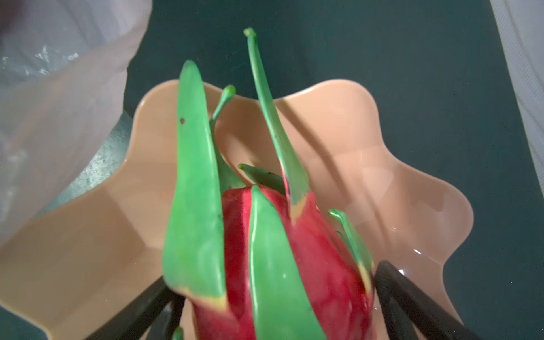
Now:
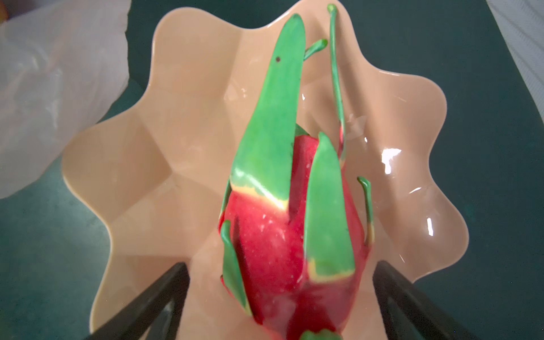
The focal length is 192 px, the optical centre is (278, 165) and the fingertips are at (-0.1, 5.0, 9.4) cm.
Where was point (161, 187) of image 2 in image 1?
[131, 268]
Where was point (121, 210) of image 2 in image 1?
[73, 305]
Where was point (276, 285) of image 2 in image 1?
out of view
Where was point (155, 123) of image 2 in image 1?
[130, 197]
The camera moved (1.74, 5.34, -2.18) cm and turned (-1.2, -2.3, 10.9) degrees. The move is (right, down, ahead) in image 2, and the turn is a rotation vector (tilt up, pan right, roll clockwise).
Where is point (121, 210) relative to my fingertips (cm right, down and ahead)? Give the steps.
Match in image 1: (73, 305)
Lens distortion: small
Without the rotation = (73, 305) rotated by (1.2, 2.3, -10.9) degrees = (120, 327)
Shift in y = 327 − 210 = 117 px
Pixels from centre = 327 − 165 = 162 px
Depth = (focal length × move down − pixels from centre × move ahead) ÷ shift = (192 × 5.34 − 162 × (-2.18)) ÷ 117 = (1025.28 − (-353.16)) ÷ 117 = 1378.44 ÷ 117 = 11.8 cm
Right of the camera ≈ -9.7 cm
Down from the camera ≈ 2.6 cm
Offset = (right, down, depth) − fingertips = (-9.7, 2.6, 11.8) − (-0.1, 5.0, 9.4) = (-9.6, -2.4, 2.4) cm
Between the fingers? no
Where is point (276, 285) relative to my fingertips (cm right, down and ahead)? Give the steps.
Match in image 1: out of view, so can't triangulate
Depth ≈ 8.1 cm
Right of the camera ≈ -0.1 cm
Down from the camera ≈ 4.8 cm
Offset = (right, down, depth) − fingertips = (-0.1, 4.8, 8.1) − (-0.1, 5.0, 9.4) = (0.0, -0.2, -1.3) cm
Between the fingers? yes
